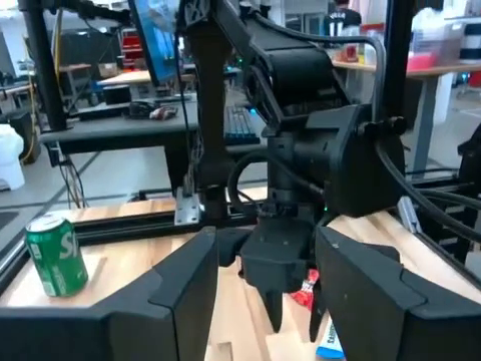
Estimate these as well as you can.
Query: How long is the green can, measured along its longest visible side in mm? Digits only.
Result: 131
